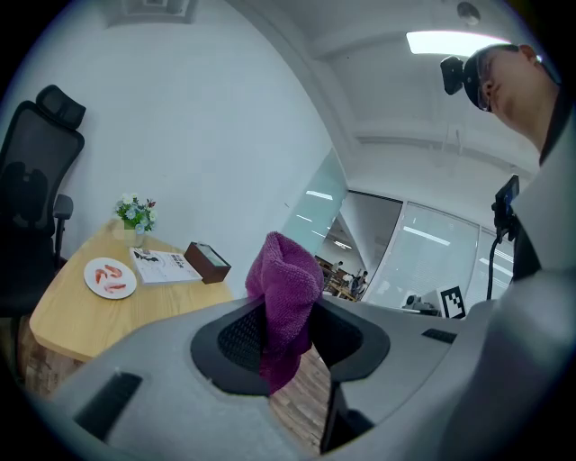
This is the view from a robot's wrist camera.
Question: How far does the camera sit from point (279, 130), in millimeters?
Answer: Roughly 1093 mm.

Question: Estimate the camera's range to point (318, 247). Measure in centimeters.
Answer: Roughly 202.0 cm.

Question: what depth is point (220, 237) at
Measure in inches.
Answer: Depth: 41.8 in.

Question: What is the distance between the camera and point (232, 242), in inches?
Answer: I'd say 45.3 in.

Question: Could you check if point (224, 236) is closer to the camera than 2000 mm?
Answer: yes

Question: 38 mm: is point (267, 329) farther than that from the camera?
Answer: yes

